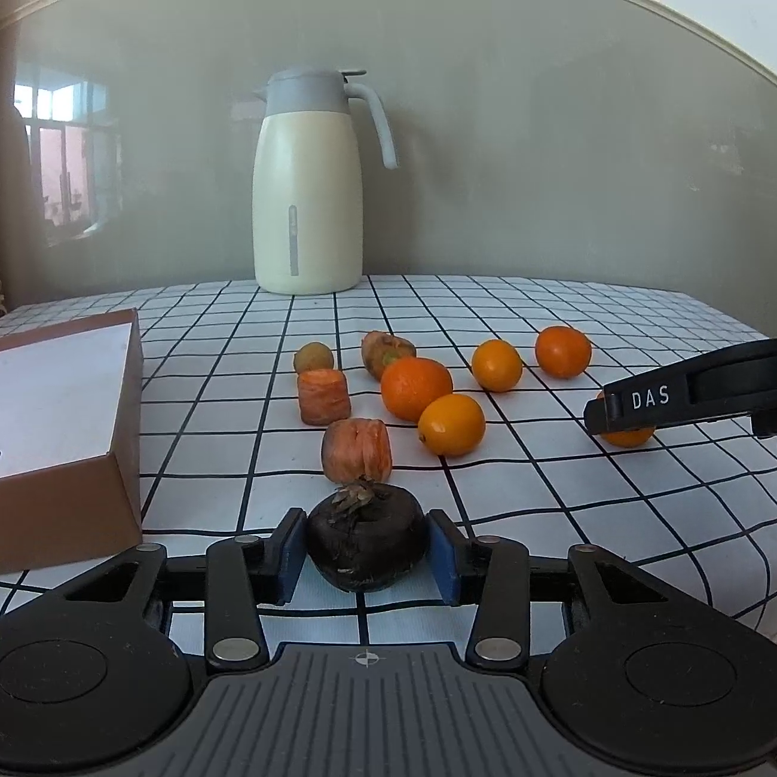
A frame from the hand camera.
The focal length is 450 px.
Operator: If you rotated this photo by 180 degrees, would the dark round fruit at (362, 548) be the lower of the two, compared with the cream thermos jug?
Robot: no
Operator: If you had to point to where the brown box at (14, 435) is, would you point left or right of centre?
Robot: left
